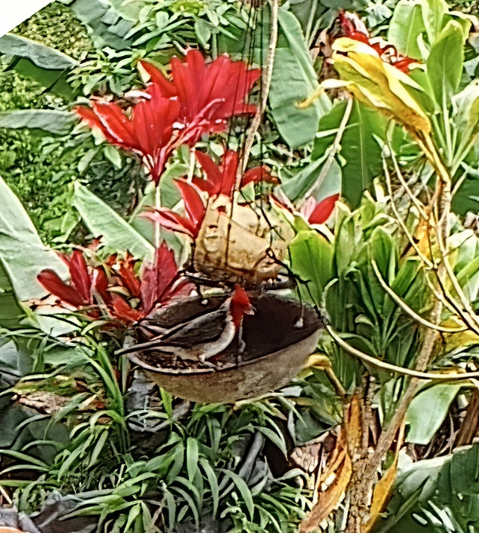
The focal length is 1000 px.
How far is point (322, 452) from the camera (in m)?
1.486
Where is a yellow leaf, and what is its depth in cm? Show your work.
Pixel: (380, 85)
Opposite edges: (334, 42), (429, 132)
Apparent size = √((429 - 334)² + (132 - 42)²) = 131 px
Real size ≈ 18.7 cm
Distance from the camera = focal length × real size / apparent size = 1000 × 18.7 / 131 = 142.7 cm
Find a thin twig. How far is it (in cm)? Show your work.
Pixel: (401, 219)
Opposite edges: (383, 158), (430, 267)
Apparent size = √((430 - 383)² + (267 - 158)²) = 119 px
Real size ≈ 17.1 cm
Distance from the camera = focal length × real size / apparent size = 1000 × 17.1 / 119 = 143.7 cm
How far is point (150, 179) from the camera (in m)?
1.535
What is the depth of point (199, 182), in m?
1.505
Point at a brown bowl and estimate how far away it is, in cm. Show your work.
Pixel: (256, 358)
Opposite edges: (148, 375), (320, 330)
Apparent size = √((320 - 148)² + (375 - 330)²) = 178 px
Real size ≈ 26.0 cm
Distance from the camera = focal length × real size / apparent size = 1000 × 26.0 / 178 = 146.1 cm
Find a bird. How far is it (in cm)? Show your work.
Pixel: (203, 332)
Opposite edges: (119, 354), (252, 308)
Apparent size = √((252 - 119)² + (354 - 308)²) = 141 px
Real size ≈ 20.8 cm
Distance from the camera = focal length × real size / apparent size = 1000 × 20.8 / 141 = 147.5 cm
